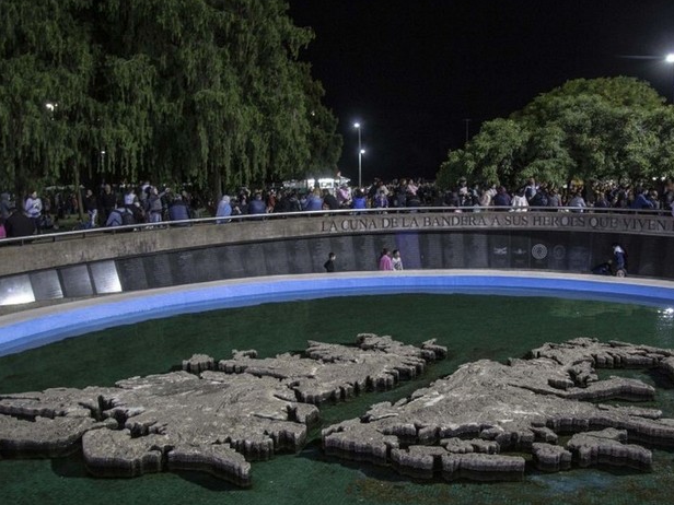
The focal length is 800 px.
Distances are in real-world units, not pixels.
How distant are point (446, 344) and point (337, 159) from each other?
49868mm

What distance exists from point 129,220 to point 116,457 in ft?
43.7

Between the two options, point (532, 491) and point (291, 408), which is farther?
point (291, 408)

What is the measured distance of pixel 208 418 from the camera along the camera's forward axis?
395 inches

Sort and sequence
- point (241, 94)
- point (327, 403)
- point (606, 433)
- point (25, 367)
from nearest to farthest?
1. point (606, 433)
2. point (327, 403)
3. point (25, 367)
4. point (241, 94)

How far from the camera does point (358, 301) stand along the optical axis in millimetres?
19179

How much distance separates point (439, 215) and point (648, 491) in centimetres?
1570

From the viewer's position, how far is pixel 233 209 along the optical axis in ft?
81.5

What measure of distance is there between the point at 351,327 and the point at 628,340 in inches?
209

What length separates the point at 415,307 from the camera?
1817 centimetres

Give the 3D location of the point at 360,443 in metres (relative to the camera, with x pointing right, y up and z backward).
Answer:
(0.27, -2.15, -9.00)

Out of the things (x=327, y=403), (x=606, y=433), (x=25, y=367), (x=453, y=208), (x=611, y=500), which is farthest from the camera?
(x=453, y=208)

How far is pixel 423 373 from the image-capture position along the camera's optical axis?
41.1ft

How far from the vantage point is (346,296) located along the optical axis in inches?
780

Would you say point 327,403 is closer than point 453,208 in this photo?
Yes

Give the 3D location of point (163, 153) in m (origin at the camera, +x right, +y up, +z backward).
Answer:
(-5.49, 3.14, -25.59)

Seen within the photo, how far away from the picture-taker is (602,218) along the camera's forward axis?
21929mm

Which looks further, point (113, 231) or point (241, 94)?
point (241, 94)

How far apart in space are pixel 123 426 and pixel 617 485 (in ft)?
19.7

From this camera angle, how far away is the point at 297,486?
8.32m

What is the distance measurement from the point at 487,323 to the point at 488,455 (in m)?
7.89

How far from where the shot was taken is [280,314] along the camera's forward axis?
17.8m

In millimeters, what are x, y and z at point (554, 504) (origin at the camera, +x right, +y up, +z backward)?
(2114, -2455, -7696)
